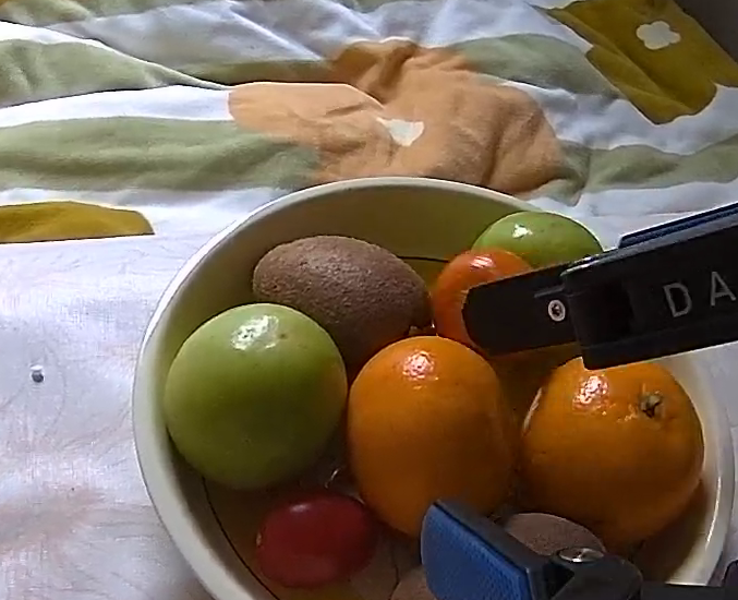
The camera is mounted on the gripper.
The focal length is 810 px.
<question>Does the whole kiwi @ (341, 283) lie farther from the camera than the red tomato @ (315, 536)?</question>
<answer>Yes</answer>
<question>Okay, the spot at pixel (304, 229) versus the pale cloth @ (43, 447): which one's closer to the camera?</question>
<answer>The pale cloth @ (43, 447)</answer>
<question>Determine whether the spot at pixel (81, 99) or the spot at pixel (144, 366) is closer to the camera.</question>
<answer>The spot at pixel (144, 366)</answer>
